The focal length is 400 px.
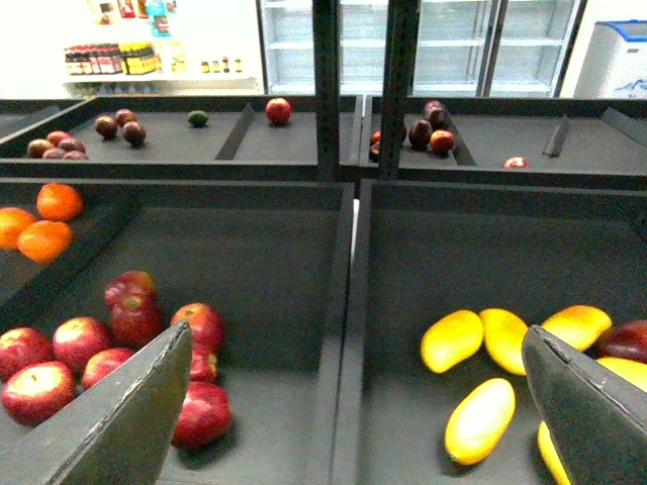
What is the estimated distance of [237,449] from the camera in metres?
0.468

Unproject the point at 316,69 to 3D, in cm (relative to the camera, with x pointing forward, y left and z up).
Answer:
(78.8, 1.4, 35.1)

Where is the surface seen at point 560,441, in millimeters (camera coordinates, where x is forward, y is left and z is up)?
(87, -52, -42)

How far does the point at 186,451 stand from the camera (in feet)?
1.522

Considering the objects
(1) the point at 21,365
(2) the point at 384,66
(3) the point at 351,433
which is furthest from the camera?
(2) the point at 384,66

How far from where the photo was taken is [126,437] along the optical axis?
0.072 metres

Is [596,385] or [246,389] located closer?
[596,385]

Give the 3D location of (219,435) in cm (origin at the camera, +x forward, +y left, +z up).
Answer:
(48.1, 12.5, -22.7)

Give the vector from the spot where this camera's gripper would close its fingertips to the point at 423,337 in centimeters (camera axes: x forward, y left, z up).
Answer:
(48.1, -13.5, -10.8)

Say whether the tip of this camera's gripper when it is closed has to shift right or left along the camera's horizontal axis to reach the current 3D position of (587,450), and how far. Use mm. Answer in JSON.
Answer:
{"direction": "right", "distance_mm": 45}

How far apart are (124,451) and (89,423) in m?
0.011

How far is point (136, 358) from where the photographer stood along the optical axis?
0.082 meters

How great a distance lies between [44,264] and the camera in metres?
0.762

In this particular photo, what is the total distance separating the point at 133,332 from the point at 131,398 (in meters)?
0.580

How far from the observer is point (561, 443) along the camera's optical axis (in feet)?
0.284

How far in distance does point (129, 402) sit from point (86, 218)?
959 millimetres

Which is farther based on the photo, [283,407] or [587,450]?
[283,407]

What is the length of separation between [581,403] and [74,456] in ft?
0.301

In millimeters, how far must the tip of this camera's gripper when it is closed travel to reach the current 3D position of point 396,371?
500

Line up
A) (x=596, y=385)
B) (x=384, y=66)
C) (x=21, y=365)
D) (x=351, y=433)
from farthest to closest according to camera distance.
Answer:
1. (x=384, y=66)
2. (x=21, y=365)
3. (x=351, y=433)
4. (x=596, y=385)

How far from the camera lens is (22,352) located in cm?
53.8

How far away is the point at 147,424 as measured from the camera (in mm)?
79

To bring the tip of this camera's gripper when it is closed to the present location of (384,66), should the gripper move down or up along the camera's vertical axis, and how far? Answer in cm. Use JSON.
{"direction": "up", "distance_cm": 37.6}

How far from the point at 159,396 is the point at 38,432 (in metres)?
0.022

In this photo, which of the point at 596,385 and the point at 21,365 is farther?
the point at 21,365

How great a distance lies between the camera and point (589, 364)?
0.083m

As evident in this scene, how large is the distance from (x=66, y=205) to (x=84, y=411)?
98.7cm
